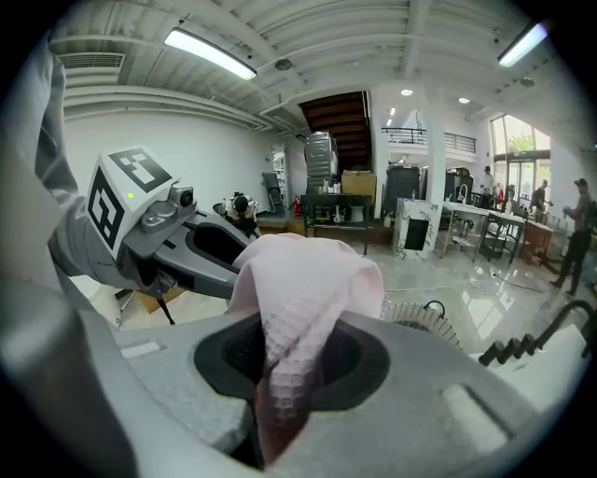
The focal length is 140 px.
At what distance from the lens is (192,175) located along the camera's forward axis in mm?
2010

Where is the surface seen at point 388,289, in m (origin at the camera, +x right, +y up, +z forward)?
(0.952, -0.557, 1.228)

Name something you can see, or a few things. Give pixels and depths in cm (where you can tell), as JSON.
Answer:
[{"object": "dark staircase", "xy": [337, 110], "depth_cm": 223.1}, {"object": "white pillar", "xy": [435, 168]}]

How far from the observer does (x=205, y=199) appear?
2308mm

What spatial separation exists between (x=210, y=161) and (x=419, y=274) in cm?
373.3

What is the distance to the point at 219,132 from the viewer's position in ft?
7.380

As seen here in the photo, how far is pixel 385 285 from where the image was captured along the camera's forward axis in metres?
1.297

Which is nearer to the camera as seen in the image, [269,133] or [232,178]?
[232,178]

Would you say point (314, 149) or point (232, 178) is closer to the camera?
point (314, 149)

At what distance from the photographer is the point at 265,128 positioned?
294.2cm

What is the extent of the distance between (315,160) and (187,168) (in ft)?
7.490

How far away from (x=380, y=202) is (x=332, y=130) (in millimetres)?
2019

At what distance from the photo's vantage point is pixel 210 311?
3.753ft

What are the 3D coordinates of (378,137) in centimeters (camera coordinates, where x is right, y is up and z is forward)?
(140.6, 164.8, 189.3)

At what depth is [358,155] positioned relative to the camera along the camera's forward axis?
3274 mm

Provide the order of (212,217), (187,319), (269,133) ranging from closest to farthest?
(212,217) → (187,319) → (269,133)

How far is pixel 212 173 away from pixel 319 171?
2045 mm

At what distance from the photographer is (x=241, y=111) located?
6.785ft
